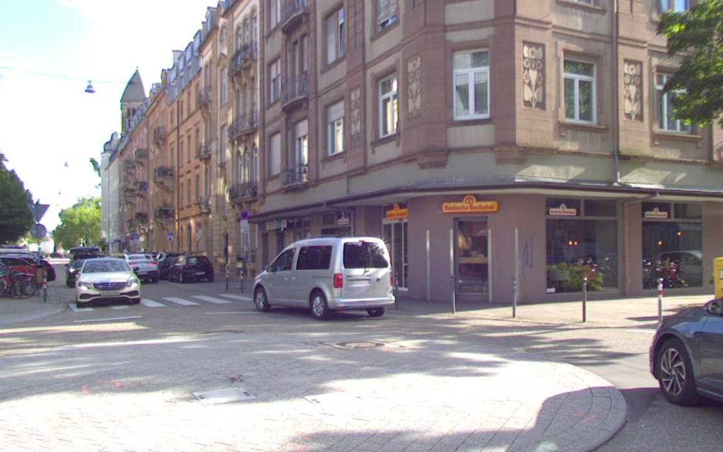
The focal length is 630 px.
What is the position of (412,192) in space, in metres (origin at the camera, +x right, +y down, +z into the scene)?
(1.39, -0.90, 17.37)

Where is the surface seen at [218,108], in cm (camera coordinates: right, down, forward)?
(-911, -725, 4025)

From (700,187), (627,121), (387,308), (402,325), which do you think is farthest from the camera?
(700,187)

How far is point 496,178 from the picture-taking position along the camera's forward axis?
17.8 metres

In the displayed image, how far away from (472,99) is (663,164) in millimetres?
6815

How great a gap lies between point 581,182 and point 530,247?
217 cm

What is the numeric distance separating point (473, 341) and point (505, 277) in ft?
26.4

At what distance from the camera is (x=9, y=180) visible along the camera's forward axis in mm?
78337

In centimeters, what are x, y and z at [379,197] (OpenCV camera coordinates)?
(54, -83, 1888)

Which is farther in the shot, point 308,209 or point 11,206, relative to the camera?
point 11,206

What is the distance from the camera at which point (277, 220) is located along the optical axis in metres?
28.2

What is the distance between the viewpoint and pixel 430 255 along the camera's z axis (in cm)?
1825

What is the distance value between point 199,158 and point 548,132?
96.0 ft

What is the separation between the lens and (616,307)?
1590 centimetres

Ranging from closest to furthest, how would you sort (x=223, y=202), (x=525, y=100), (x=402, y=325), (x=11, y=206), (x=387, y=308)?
(x=402, y=325) → (x=387, y=308) → (x=525, y=100) → (x=223, y=202) → (x=11, y=206)

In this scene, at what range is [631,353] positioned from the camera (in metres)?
9.00

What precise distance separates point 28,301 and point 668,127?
22.1 metres

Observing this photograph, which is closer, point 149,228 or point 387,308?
point 387,308

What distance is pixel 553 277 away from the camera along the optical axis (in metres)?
18.6

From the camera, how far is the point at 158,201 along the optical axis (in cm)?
6151

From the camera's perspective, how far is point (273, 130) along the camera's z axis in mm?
30681

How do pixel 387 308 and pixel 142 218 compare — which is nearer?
pixel 387 308

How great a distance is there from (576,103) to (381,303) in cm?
982
